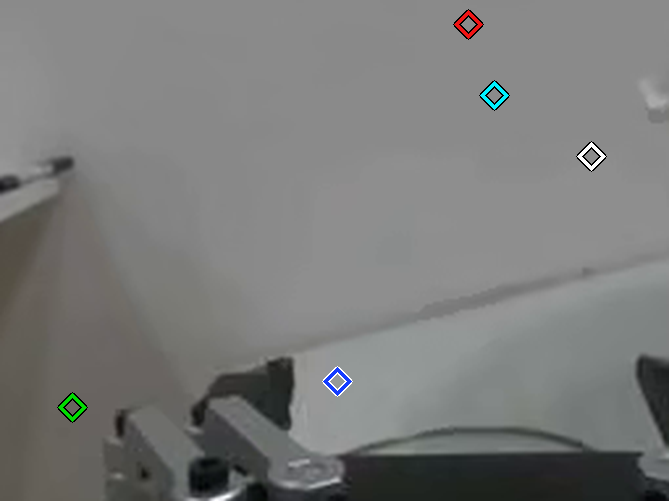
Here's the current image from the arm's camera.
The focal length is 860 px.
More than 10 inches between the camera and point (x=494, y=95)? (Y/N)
Y
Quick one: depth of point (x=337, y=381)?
Approx. 27.1 inches
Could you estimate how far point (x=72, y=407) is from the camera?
Approx. 34.3 inches
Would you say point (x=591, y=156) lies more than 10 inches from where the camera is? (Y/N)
Y
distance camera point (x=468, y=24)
Approx. 27.0 inches
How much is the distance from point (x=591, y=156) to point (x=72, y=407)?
Approx. 21.4 inches
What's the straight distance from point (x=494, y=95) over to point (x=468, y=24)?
Approx. 2.4 inches
